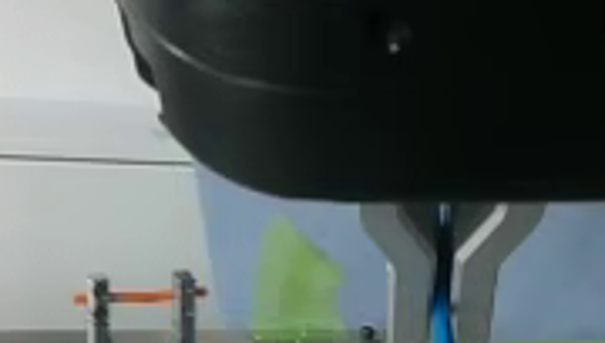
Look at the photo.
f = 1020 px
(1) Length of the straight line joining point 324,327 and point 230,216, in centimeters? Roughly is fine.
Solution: 30 centimeters
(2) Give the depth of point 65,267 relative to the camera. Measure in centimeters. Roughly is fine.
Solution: 115 centimeters
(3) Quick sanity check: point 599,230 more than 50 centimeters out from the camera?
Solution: Yep
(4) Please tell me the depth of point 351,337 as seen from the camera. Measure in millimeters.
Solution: 737 millimeters
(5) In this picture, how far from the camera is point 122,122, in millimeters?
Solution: 1272 millimeters
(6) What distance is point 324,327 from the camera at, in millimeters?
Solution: 763 millimeters
